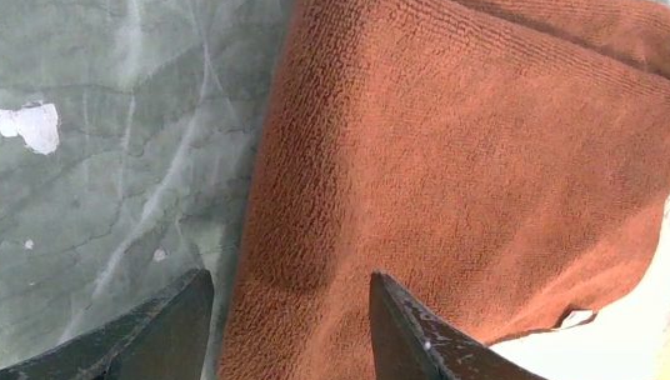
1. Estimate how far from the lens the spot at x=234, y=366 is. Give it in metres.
0.157 m.
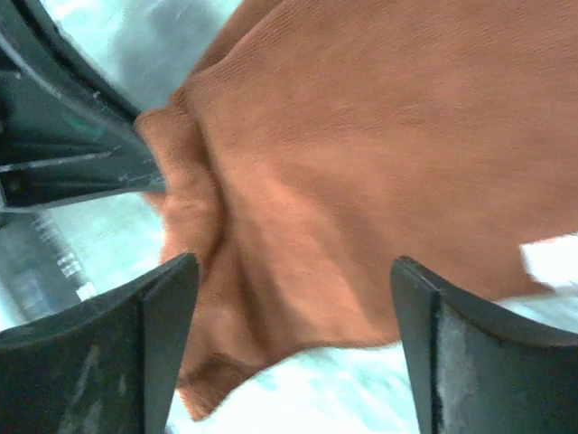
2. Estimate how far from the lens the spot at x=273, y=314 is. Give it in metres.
0.225 m.
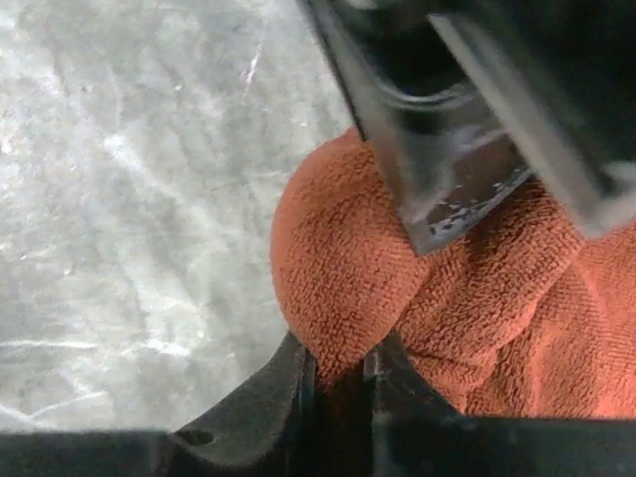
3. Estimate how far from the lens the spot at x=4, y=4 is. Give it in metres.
0.143 m.
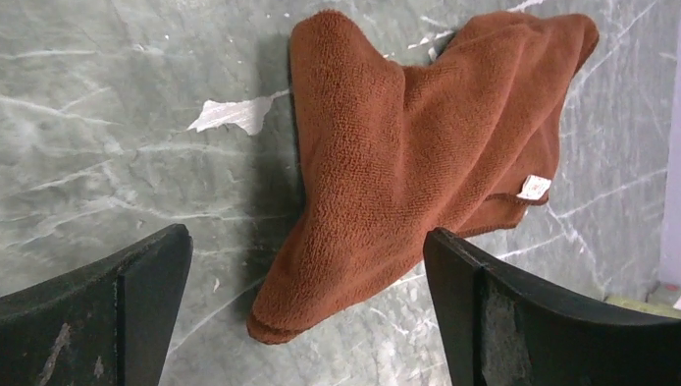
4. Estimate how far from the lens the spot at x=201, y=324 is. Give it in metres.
0.189 m.
